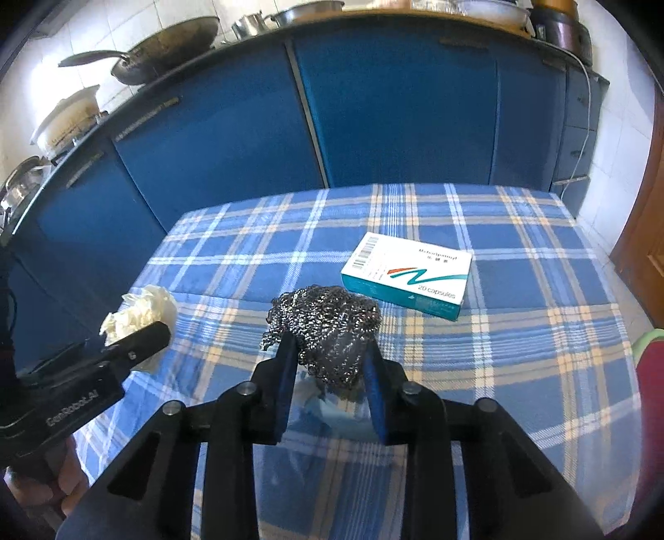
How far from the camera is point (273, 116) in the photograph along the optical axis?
1.253ft

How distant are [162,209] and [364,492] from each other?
568 mm

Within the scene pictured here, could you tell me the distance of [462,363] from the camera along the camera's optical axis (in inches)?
5.38

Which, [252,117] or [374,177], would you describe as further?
[374,177]

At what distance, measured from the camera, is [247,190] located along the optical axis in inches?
18.65

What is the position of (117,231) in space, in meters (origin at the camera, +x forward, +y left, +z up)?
(0.433, 0.492, 0.100)

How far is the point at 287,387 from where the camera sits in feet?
0.280

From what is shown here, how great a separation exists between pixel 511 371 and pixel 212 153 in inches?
20.44

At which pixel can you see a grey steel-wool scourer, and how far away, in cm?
(327, 320), 11.0 cm

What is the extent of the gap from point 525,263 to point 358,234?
0.513 ft

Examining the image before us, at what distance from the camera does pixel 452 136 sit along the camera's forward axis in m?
0.469

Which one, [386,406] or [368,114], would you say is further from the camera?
[368,114]

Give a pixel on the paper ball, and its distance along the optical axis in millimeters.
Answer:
[141, 309], 138 millimeters

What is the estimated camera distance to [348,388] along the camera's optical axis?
10.8cm

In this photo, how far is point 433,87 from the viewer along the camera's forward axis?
1.252 ft

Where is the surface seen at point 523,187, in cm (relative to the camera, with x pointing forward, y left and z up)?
(62.0, -63.7, 28.6)

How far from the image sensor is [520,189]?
0.231 metres

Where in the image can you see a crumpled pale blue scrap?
[327, 409]

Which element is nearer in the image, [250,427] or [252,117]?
[250,427]

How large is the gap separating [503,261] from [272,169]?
42.6 centimetres
